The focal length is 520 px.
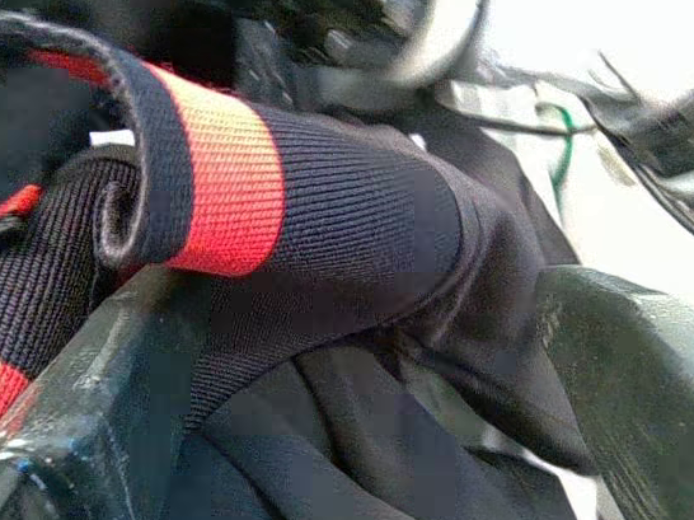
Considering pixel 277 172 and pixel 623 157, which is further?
pixel 623 157

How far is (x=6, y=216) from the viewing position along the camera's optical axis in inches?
3.34

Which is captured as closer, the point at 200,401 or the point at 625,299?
the point at 625,299

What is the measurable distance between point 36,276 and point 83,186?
0.73 inches

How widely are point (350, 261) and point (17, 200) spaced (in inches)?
2.41

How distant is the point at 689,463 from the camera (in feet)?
0.19

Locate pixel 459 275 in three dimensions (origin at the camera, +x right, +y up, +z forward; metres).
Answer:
(0.030, -0.004, 0.138)

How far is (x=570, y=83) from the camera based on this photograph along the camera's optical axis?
0.21m

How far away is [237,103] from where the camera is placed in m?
0.08

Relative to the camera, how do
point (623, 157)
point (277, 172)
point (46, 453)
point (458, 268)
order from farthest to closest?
point (623, 157), point (458, 268), point (277, 172), point (46, 453)

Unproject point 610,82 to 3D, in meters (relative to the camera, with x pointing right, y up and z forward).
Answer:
(0.107, 0.073, 0.209)

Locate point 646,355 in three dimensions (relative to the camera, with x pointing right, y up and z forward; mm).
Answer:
(38, -12, 66)

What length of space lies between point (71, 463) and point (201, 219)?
0.03 metres

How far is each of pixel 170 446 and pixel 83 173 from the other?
0.05 metres

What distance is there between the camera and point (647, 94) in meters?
0.21

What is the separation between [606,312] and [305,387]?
79 mm

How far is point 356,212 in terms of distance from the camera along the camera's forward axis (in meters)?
0.09

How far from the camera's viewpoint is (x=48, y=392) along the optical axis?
2.29 inches

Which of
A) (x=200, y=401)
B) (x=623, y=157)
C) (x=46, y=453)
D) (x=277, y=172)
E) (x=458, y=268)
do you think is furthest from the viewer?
(x=623, y=157)

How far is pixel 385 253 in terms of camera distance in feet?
0.33

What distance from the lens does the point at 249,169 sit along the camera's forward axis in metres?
0.07

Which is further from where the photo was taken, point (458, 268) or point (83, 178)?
point (458, 268)
